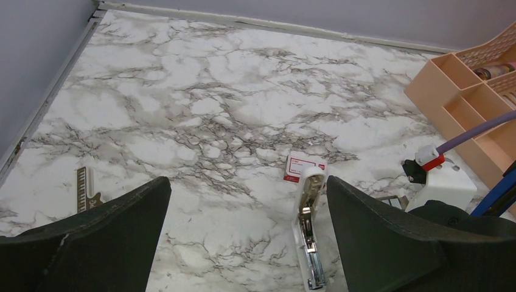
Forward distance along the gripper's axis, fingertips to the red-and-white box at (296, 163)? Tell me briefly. Roughly 17.8cm ahead of the tips.
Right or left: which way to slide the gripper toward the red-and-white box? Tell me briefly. My answer: right.
